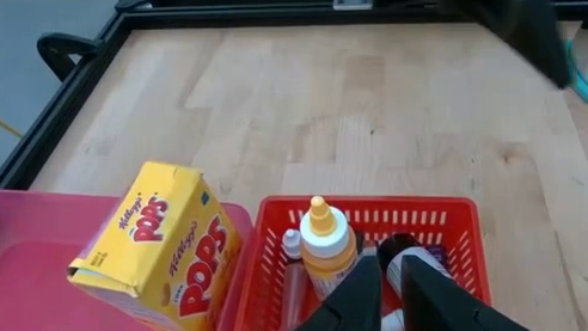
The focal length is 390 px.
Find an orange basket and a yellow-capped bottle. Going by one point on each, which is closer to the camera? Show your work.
Orange basket: pixel (439, 219), depth ≈ 28.3 cm
Yellow-capped bottle: pixel (328, 237), depth ≈ 21.2 cm
Depths: 21.2 < 28.3
Closer: yellow-capped bottle
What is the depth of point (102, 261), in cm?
17.9
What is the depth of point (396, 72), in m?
0.44
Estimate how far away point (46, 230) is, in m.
0.31
